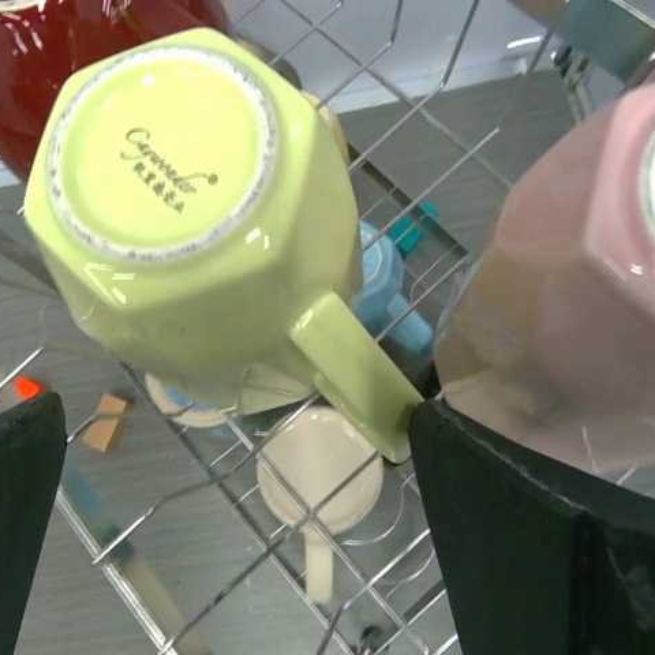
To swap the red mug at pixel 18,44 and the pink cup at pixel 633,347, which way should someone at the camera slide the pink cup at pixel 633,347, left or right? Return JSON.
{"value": "left"}
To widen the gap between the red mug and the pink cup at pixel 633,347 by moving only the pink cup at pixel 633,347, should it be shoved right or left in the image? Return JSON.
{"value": "right"}
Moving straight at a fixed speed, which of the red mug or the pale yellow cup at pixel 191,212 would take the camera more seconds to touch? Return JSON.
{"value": "the red mug"}
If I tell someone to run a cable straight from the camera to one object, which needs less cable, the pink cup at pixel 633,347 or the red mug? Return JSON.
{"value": "the pink cup"}
